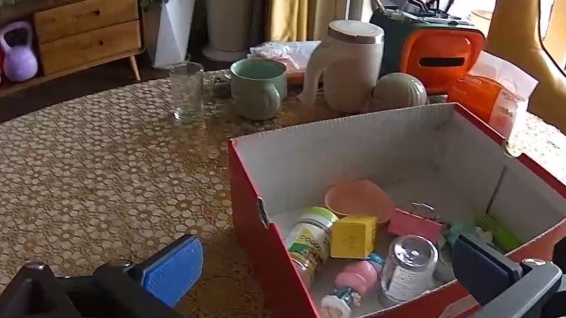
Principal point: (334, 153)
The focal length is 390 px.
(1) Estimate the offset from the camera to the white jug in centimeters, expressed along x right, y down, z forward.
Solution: 3.3, -11.8, 58.2
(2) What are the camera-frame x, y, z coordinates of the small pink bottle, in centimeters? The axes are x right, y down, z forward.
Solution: 2.3, 11.6, 32.1
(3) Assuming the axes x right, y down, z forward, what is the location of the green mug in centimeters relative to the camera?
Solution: -9.8, -7.8, 54.0
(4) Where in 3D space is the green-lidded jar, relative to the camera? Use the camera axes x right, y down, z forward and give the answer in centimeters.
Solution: -1.6, 8.0, 33.7
